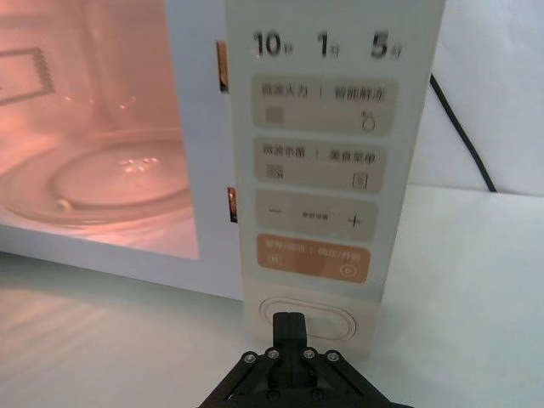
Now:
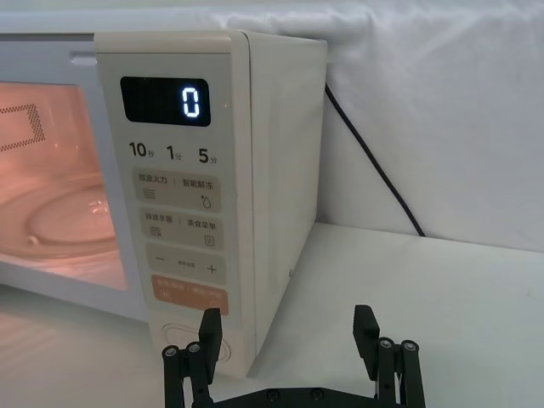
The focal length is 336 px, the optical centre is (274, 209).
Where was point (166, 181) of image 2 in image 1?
[306, 93]
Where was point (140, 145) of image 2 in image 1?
[272, 37]
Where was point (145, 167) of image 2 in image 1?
[275, 73]
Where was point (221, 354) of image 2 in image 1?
[342, 331]
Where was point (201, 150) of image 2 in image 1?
[376, 37]
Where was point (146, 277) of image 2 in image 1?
[250, 237]
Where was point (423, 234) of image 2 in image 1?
[495, 189]
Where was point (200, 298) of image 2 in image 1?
[326, 262]
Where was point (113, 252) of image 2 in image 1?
[165, 215]
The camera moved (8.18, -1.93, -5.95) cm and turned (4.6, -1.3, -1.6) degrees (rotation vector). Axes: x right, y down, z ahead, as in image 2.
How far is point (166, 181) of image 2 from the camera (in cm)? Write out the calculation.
Same point in image 1: (306, 93)
Lens distortion: small
Corrected for the turn = (306, 93) rotated by (-4.6, 1.3, 1.6) degrees = (316, 123)
Disparity in x = 316 - 166 = 150 px
Pixels from centre = 316 - 274 = 42 px
Depth = (focal length * move right - pixels from centre * move ahead) / disparity = (336 * 8.18 - 42 * (-5.95)) / 150 = (2748.48 - (-249.9)) / 150 = 2998.38 / 150 = 20.0 cm
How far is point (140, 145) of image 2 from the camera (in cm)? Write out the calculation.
Same point in image 1: (272, 37)
Lens distortion: small
Corrected for the turn = (272, 37) rotated by (-4.6, 1.3, 1.6) degrees = (284, 70)
Disparity in x = 284 - 140 = 144 px
Pixels from centre = 284 - 274 = 10 px
Depth = (focal length * move right - pixels from centre * move ahead) / disparity = (336 * 8.18 - 10 * (-5.95)) / 144 = (2748.48 - (-59.5)) / 144 = 2807.98 / 144 = 19.5 cm
